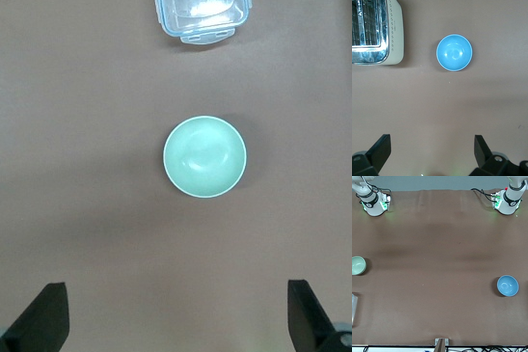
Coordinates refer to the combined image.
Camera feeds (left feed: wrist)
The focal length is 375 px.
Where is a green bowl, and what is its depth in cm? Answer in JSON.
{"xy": [205, 156], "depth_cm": 64.1}
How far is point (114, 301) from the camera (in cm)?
69.4
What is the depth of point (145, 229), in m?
0.672
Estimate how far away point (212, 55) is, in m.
0.623
